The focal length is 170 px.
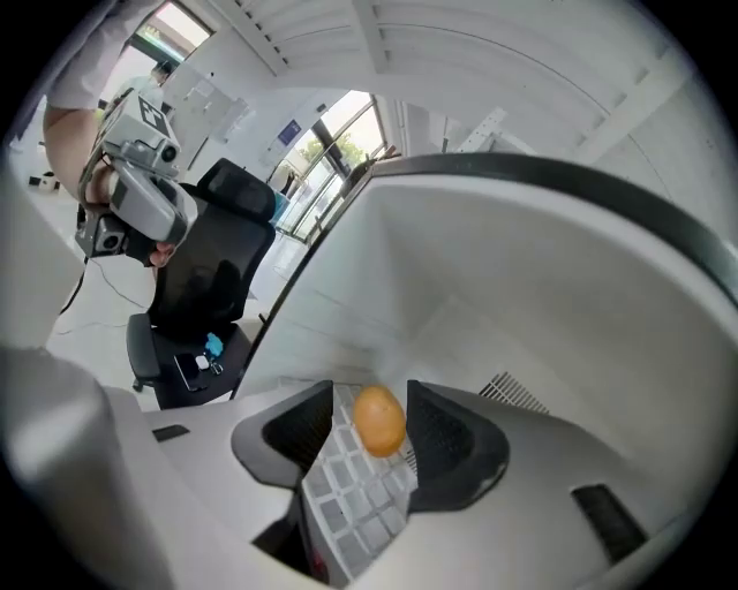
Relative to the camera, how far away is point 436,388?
79 mm

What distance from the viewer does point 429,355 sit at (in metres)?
0.249

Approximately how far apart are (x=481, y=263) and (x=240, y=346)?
93.5cm

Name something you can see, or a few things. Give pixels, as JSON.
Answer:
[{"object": "orange", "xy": [378, 422]}]

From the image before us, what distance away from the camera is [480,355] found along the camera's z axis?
19.9 cm

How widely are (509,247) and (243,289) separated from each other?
38.99 inches

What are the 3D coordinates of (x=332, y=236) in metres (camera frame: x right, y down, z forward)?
(-0.034, -0.051, 0.148)

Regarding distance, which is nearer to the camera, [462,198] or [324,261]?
[462,198]

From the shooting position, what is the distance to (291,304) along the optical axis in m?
0.161

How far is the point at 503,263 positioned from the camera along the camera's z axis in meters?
0.084

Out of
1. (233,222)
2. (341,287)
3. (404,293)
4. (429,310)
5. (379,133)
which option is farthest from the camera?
(379,133)

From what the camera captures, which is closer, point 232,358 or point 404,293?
point 404,293

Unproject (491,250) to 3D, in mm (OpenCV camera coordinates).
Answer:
(67, -24, 84)

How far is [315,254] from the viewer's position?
6.01 inches

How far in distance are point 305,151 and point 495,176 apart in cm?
449.2

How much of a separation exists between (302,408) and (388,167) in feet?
0.538

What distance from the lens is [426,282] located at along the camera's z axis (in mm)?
220

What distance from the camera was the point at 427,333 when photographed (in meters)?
0.267
